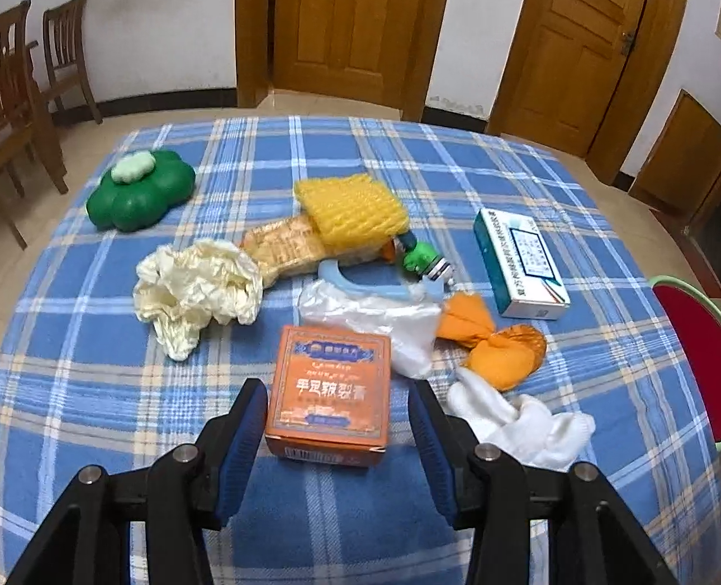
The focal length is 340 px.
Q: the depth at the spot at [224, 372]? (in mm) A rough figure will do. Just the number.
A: 162
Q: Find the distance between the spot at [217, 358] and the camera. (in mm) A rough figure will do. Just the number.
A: 166
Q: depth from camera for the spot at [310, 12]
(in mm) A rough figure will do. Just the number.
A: 1387
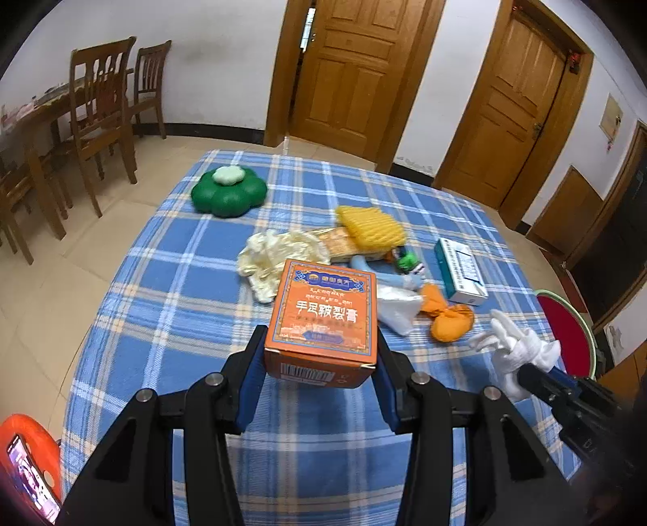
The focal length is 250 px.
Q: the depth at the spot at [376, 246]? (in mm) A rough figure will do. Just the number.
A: 229
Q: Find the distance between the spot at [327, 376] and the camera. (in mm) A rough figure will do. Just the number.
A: 102
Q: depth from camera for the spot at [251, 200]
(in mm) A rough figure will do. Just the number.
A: 273
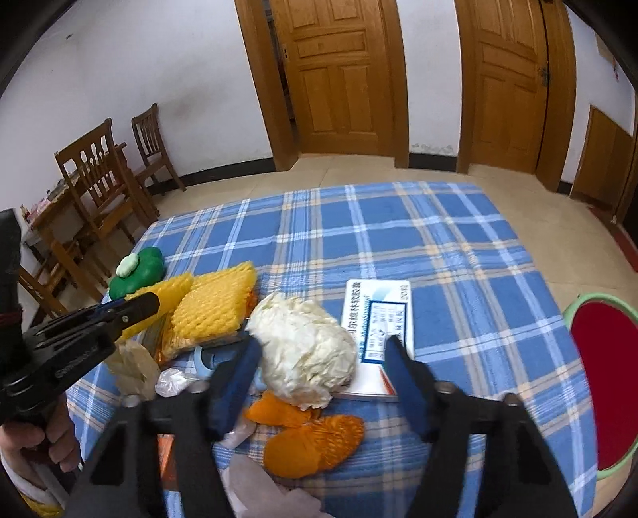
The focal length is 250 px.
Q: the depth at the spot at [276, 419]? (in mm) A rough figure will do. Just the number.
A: 126
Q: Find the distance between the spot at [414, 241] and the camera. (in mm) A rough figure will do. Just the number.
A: 231
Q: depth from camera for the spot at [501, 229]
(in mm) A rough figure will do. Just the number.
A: 224
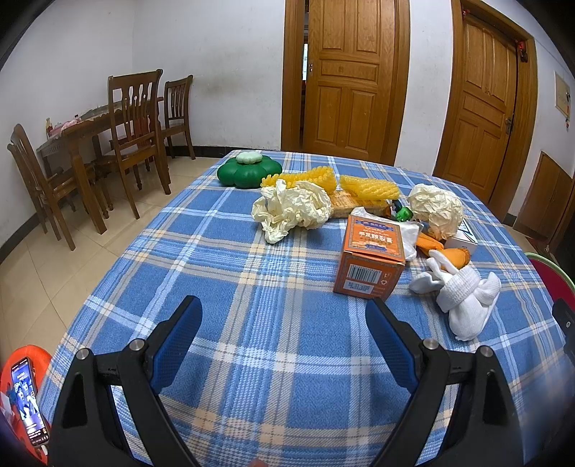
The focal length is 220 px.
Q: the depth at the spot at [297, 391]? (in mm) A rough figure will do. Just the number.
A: 103
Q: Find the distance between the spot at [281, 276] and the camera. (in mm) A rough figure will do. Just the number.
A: 175
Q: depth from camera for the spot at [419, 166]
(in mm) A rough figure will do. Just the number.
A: 1489
